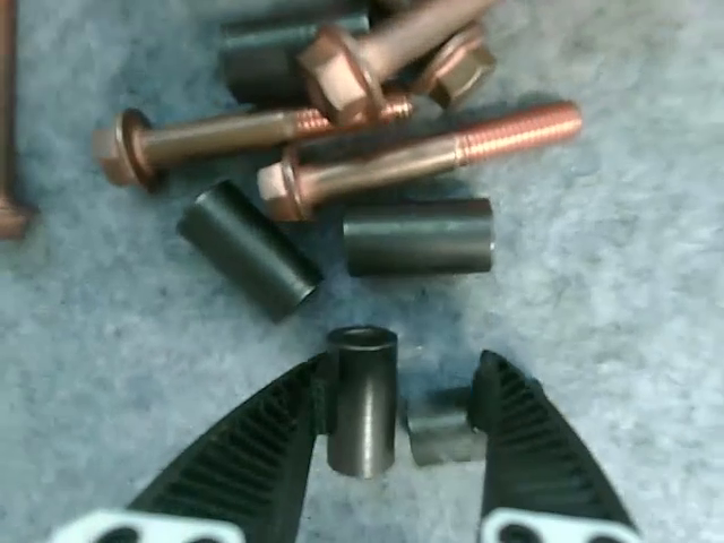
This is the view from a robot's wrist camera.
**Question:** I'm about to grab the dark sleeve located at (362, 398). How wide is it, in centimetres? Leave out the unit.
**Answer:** 1.5

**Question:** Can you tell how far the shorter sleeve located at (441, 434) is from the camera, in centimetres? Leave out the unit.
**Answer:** 12.9

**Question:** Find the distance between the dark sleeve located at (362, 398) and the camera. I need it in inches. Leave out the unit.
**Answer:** 4.5

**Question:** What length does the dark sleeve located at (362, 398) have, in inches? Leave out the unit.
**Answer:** 1.4

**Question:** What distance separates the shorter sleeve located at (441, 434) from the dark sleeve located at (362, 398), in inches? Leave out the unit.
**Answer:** 1.1

